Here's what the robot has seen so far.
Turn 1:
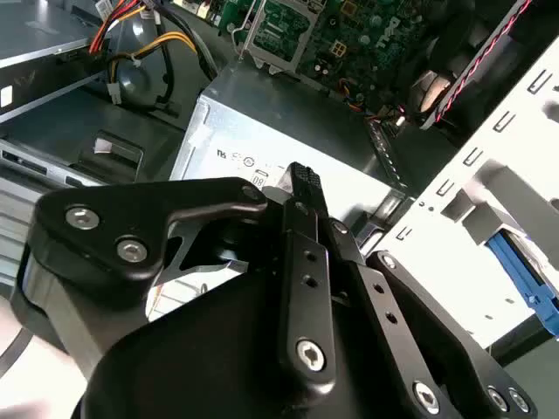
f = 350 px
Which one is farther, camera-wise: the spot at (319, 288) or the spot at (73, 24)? The spot at (73, 24)
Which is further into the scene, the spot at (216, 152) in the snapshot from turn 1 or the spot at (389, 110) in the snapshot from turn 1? The spot at (389, 110) in the snapshot from turn 1
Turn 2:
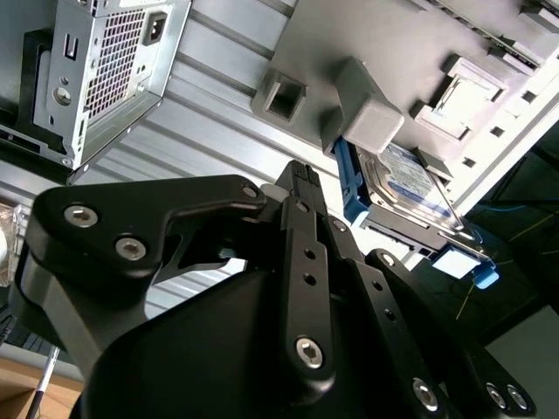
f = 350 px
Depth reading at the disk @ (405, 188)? 10.4 inches
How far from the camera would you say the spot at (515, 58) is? 11.2 inches
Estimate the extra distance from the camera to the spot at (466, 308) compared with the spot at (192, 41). 52.0 inches
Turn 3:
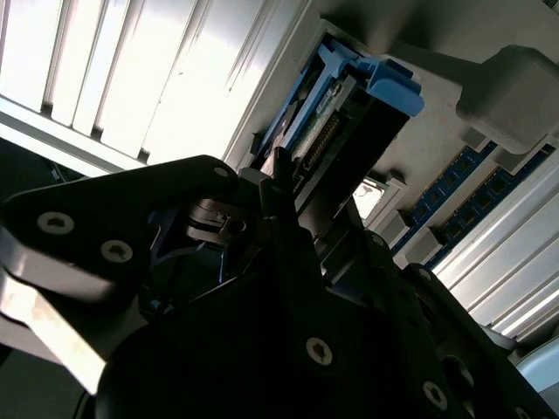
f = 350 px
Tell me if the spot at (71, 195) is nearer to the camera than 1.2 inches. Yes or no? No
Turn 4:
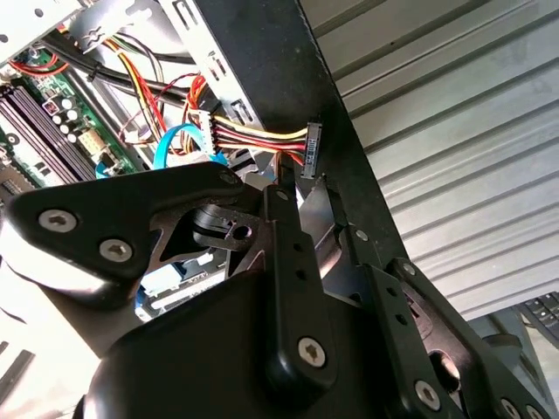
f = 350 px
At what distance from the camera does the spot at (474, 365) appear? 3.5 inches
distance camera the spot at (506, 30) 11.6 inches
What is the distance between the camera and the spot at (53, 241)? 2.6 inches
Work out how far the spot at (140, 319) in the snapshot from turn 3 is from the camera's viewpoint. 2.7 inches
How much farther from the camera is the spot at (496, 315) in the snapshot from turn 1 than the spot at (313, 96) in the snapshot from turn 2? 6.5 inches
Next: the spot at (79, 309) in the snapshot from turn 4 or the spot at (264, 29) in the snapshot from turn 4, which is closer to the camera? The spot at (79, 309) in the snapshot from turn 4
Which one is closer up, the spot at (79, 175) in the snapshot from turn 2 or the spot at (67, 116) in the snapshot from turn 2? The spot at (67, 116) in the snapshot from turn 2
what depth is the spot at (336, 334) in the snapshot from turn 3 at 2.8 inches
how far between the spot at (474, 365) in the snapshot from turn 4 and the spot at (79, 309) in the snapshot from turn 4 3.8 inches
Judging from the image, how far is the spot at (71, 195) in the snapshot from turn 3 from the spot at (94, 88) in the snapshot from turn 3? 8.8 inches
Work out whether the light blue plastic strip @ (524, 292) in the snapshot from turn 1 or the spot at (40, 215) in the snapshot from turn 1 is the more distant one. The light blue plastic strip @ (524, 292) in the snapshot from turn 1
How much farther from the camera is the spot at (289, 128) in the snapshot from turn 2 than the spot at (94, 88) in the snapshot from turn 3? 3.7 inches
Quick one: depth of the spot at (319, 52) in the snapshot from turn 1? 11.7 inches
